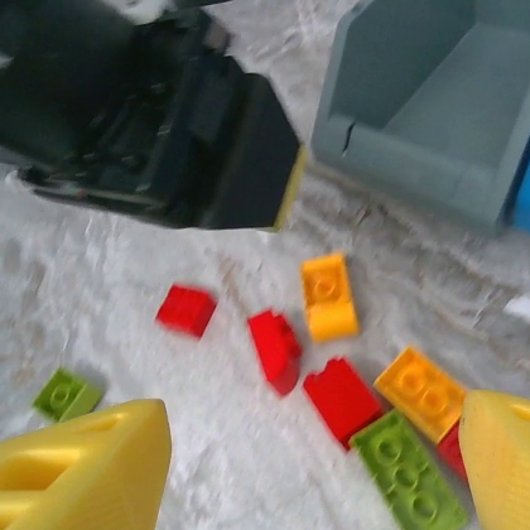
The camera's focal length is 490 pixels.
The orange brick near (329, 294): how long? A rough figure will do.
0.06 m

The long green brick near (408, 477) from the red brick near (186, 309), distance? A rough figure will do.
0.19 m

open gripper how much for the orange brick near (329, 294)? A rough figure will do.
0.03 m

